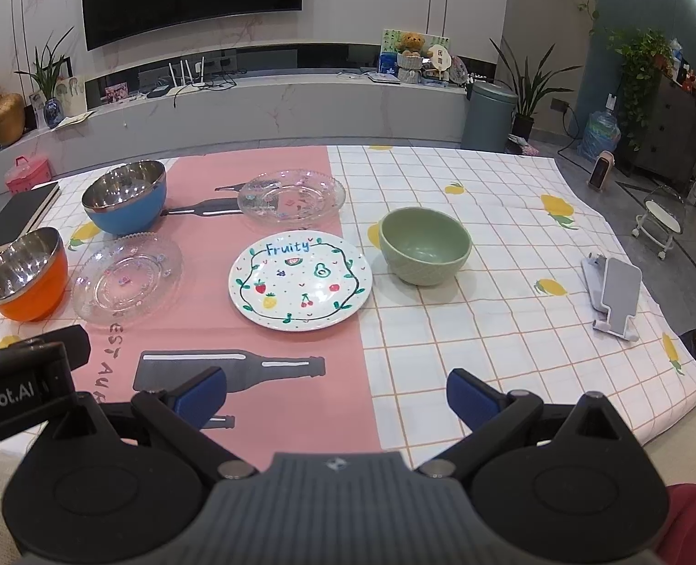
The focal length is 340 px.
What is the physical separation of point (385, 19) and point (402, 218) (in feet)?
5.594

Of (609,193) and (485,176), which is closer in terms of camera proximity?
(485,176)

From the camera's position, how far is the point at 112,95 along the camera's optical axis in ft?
4.684

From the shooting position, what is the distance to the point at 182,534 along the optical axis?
0.116 ft

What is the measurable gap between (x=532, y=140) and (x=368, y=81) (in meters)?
1.227

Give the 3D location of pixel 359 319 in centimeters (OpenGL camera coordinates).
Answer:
(1.1, -3.5, -32.3)

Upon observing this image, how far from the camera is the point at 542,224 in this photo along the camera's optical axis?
1.541ft

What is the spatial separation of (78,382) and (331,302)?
0.867ft

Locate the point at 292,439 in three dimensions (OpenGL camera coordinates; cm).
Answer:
(-4.1, -11.7, -23.6)

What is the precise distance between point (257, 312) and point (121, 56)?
1995 mm

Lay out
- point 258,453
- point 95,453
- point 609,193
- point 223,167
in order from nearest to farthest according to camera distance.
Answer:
point 95,453, point 258,453, point 223,167, point 609,193

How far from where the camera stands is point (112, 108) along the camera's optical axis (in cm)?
133.4

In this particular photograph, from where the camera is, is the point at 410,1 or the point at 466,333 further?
the point at 410,1

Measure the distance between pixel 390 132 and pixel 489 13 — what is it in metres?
1.005

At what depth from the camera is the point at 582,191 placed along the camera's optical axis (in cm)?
151.1

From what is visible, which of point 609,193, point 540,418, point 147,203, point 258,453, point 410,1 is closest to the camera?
point 540,418

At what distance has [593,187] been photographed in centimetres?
154.8

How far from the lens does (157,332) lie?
0.294 metres

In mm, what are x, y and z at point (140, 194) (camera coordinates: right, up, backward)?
(-246, 107, -348)

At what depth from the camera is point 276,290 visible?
0.334 m

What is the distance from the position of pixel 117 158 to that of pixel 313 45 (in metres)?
1.224

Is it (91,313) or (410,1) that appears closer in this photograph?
(91,313)

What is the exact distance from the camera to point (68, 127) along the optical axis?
1.267m
